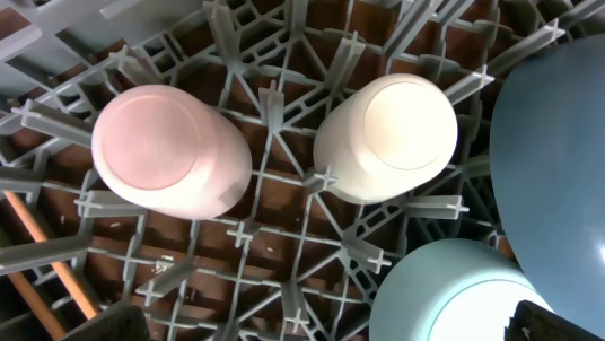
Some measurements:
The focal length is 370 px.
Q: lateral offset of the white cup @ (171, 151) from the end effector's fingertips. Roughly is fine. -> Just about 69 millimeters to the left.
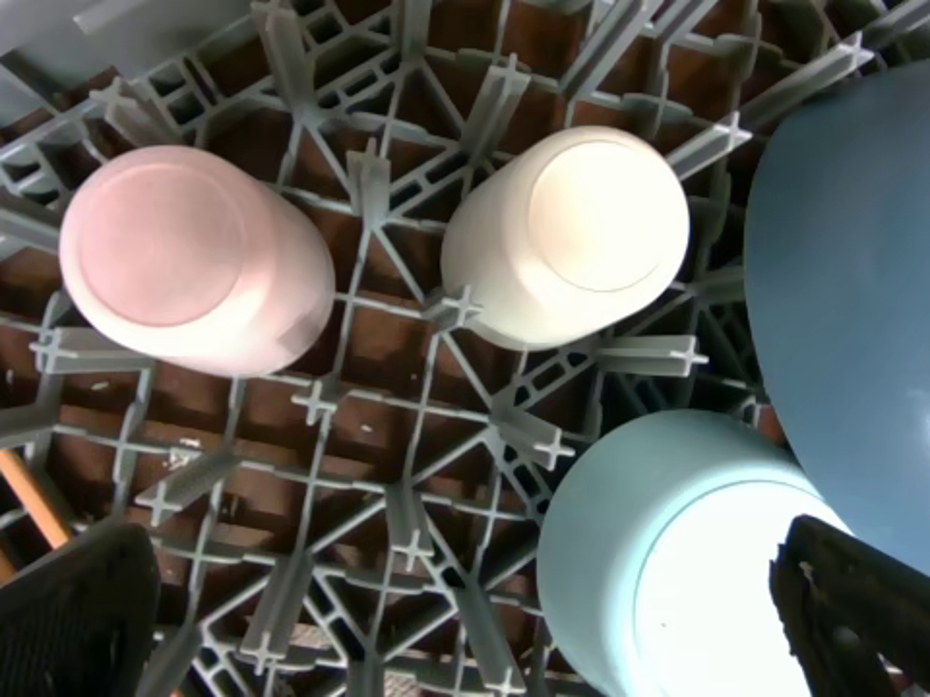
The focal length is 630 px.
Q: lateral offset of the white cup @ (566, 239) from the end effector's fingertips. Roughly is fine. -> Just about 31 millimeters to the right.
